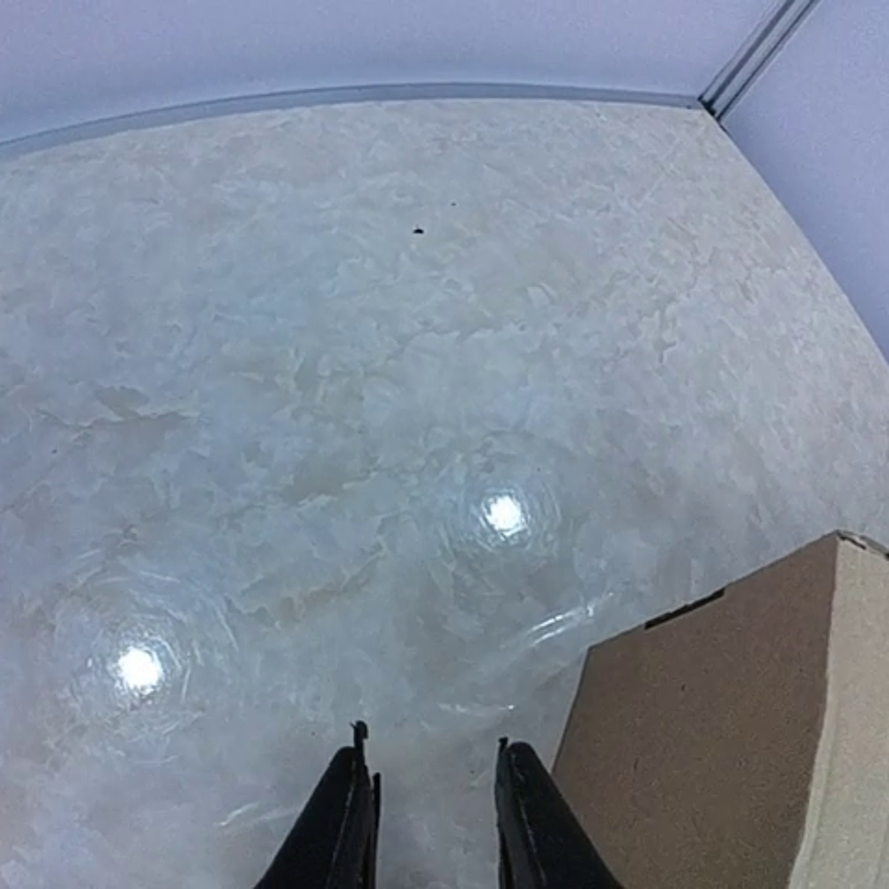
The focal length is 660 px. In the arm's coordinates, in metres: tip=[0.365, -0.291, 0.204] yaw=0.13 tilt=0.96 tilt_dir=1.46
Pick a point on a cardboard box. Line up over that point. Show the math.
Cardboard box: pixel (760, 736)
Spot straight below the gripper: (291, 755)
Gap right in the picture ≈ 0.111 m
Gap up in the picture ≈ -0.002 m
Picture right, in the arm's axes = (cos(yaw), sin(yaw)) = (cos(0.13), sin(0.13)) = (0.992, 0.130)
Picture up, in the arm's axes = (-sin(yaw), cos(yaw)) = (-0.130, 0.992)
Move = gap right * picture right + gap up * picture up = 0.111 * (0.992, 0.130) + (-0.002) * (-0.130, 0.992) = (0.110, 0.012) m
Target = tip + move = (0.365, -0.291) + (0.110, 0.012) = (0.475, -0.279) m
Distance to move = sqrt(0.110^2 + 0.012^2) = 0.111 m
Lined up already (within 0.02 m)? 0.111 >= 0.02, so no
